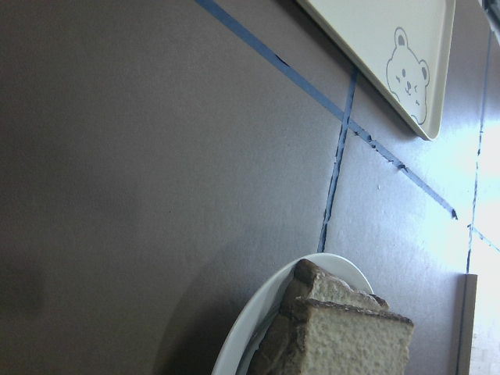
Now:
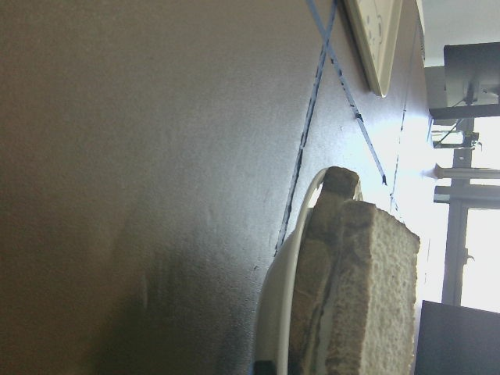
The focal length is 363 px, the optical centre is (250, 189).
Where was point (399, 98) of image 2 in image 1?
[470, 122]
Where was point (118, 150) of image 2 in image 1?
[149, 281]
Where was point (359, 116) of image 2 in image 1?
[403, 166]
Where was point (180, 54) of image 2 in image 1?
[192, 199]
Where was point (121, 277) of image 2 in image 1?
[159, 363]
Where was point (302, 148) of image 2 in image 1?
[327, 222]
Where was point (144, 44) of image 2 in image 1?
[162, 205]
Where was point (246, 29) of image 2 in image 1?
[250, 154]
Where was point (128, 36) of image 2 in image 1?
[150, 206]
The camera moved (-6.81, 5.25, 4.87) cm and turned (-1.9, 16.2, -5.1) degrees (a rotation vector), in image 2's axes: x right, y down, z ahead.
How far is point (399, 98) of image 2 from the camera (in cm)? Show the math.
Same point in image 1: (470, 122)
Lens distortion: small
Without the rotation = (470, 122) rotated by (1.9, -16.2, 5.1) degrees = (353, 131)
Parallax in x = 353 - 399 = -46 px
Pixels from centre = 353 - 250 = 103 px
Depth = (focal length · move right - pixels from centre · move ahead) / parallax = (363 · (-6.81) - 103 · 4.87) / (-46) = (-2472.03 - 501.61) / (-46) = -2973.64 / (-46) = 64.6 cm
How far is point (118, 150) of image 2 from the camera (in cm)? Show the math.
Same point in image 1: (149, 281)
Lens distortion: small
Without the rotation = (149, 281) rotated by (1.9, -16.2, 5.1) degrees = (18, 264)
Parallax in y = 264 - 150 = 114 px
Pixels from centre = 264 - 189 = 75 px
Depth = (focal length · move down - pixels from centre · move ahead) / parallax = (363 · 5.25 - 75 · 4.87) / 114 = (1905.75 - 365.25) / 114 = 1540.5 / 114 = 13.5 cm
